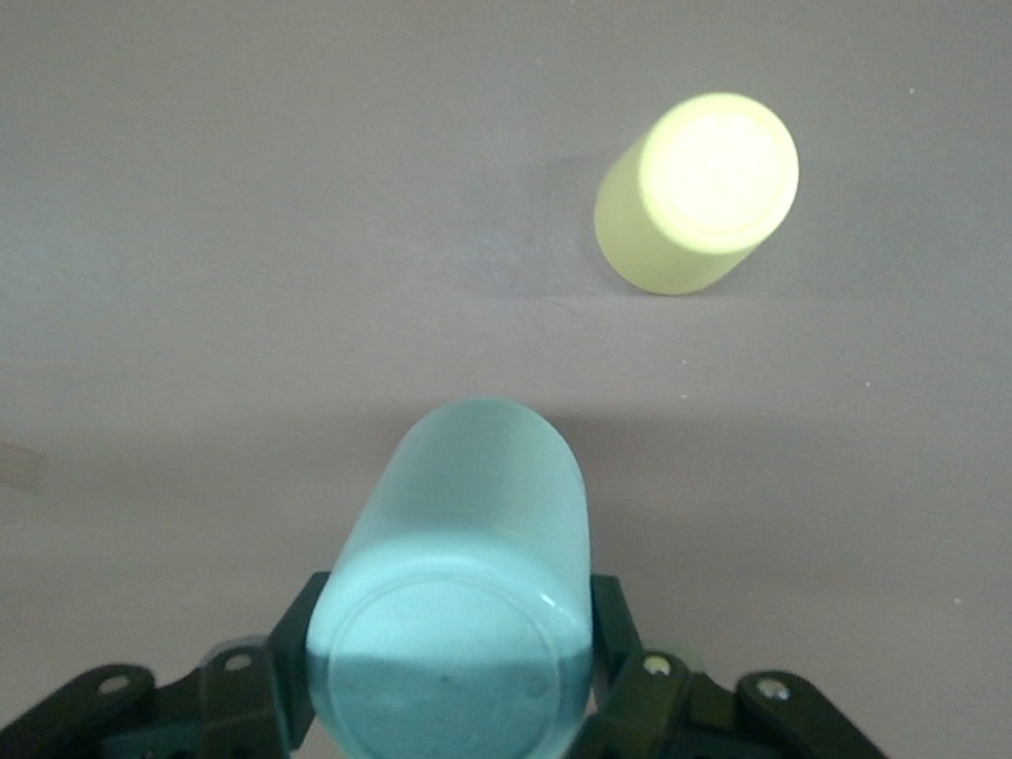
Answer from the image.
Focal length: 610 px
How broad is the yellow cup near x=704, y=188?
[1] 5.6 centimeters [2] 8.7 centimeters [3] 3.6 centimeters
1
